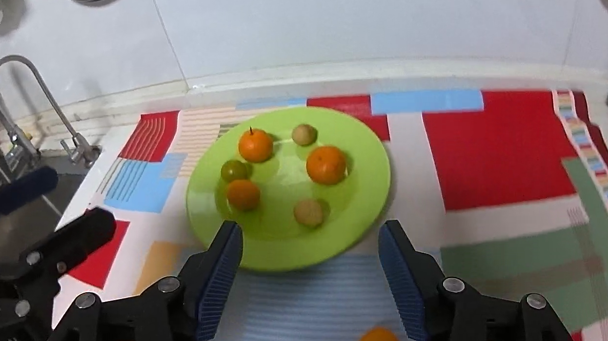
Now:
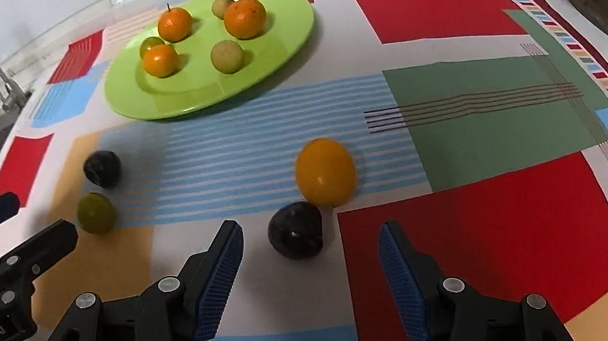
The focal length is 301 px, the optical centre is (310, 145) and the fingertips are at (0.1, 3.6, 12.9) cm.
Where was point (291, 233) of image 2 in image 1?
out of view
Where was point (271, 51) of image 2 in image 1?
[347, 211]
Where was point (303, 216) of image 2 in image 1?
out of view
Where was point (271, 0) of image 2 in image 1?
[351, 137]
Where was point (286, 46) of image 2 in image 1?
[362, 205]
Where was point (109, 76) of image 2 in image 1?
[187, 182]
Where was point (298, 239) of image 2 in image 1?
out of view
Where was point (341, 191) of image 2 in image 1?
out of view
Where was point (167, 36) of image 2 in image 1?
[248, 157]
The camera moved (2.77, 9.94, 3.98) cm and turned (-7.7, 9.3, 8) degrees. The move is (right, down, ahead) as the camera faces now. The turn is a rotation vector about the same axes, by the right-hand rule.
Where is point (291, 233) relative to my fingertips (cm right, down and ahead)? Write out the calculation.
Same point in image 1: out of view, so can't triangulate
Estimated depth ≈ 13.1 cm
Right of the camera = (x − centre x) × depth ÷ focal length = (291 − 310) × 13.1 ÷ 301 = -0.8 cm
Down from the camera = (y − centre y) × depth ÷ focal length = (233 − 145) × 13.1 ÷ 301 = 3.8 cm
From the fingertips = (right, down, depth) − fingertips = (-0.8, 3.8, 13.1) − (0.1, 3.6, 12.9) = (-0.9, 0.2, 0.2) cm
Would the fingertips close on that exact spot? yes
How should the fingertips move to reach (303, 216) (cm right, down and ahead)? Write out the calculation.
Same point in image 1: out of view, so can't triangulate
Estimated depth ≈ 13.5 cm
Right of the camera = (x − centre x) × depth ÷ focal length = (303 − 310) × 13.5 ÷ 301 = -0.3 cm
Down from the camera = (y − centre y) × depth ÷ focal length = (216 − 145) × 13.5 ÷ 301 = 3.2 cm
From the fingertips = (right, down, depth) − fingertips = (-0.3, 3.2, 13.5) − (0.1, 3.6, 12.9) = (-0.4, -0.4, 0.6) cm
Would the fingertips close on that exact spot? maybe
